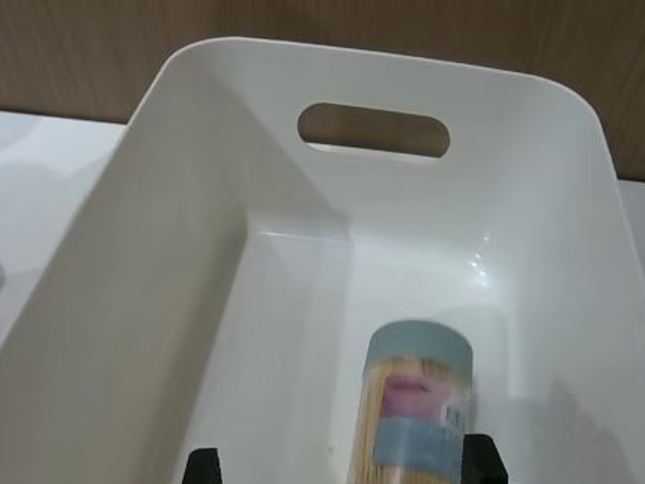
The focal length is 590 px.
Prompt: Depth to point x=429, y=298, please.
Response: Roughly 13.0 in

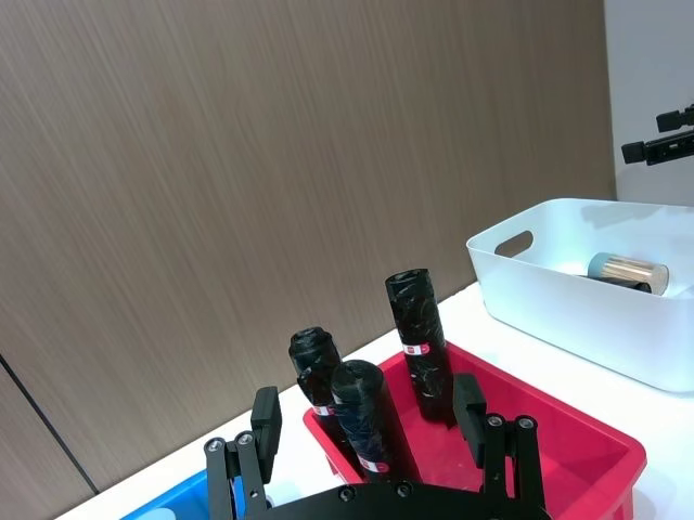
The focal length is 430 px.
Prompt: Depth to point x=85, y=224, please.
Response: Roughly 18.4 in

